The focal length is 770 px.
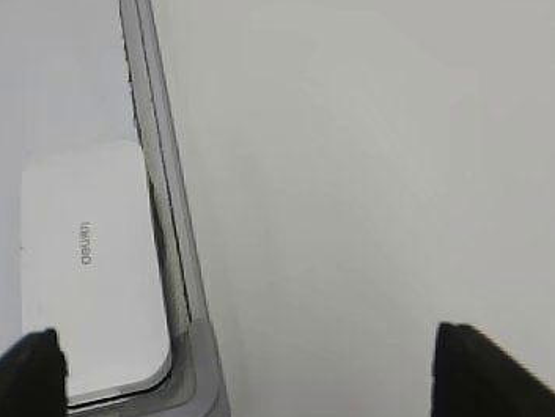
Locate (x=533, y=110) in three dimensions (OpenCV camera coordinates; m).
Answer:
(0.141, -0.054, 0.434)

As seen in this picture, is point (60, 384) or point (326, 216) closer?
point (60, 384)

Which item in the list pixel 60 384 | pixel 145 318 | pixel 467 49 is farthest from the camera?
pixel 467 49

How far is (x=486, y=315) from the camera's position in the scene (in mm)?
364

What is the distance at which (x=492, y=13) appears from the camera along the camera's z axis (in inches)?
18.88

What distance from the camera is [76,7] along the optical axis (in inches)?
19.62

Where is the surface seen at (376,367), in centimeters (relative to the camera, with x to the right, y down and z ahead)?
(4.5, 7.2, 35.2)

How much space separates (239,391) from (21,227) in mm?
140

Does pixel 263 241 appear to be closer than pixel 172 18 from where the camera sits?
Yes

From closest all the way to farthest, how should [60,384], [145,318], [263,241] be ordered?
[60,384] < [145,318] < [263,241]

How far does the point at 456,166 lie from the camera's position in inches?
16.35

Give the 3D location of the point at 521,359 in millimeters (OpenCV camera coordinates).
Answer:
(109, 68, 351)

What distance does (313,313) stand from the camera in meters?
0.369

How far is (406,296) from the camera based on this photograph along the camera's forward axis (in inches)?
14.65

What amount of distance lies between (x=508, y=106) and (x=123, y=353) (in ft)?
0.828

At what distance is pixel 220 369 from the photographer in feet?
1.147

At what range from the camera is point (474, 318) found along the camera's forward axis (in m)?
0.364

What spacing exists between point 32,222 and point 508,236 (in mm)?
238

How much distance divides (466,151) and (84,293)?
214 millimetres

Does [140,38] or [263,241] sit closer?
[263,241]

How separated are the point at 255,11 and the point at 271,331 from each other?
224 millimetres

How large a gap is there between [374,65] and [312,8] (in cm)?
6.3

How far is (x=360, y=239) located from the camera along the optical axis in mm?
392
